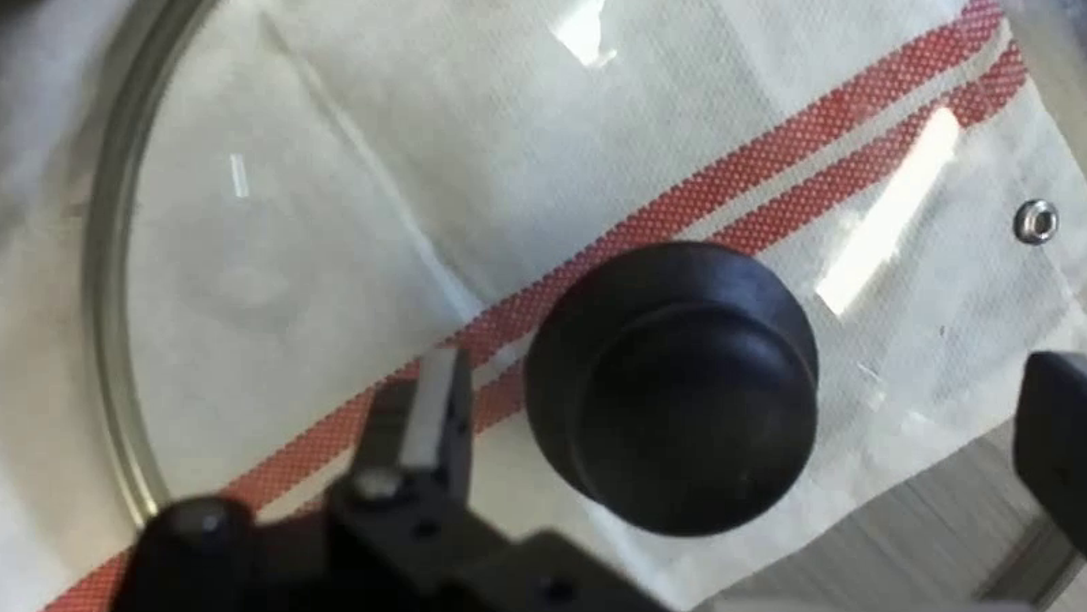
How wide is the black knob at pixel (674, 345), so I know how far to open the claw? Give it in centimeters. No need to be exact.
6 centimetres.
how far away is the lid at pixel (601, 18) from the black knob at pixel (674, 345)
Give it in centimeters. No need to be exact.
8 centimetres.
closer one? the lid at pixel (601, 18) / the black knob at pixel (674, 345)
The black knob.
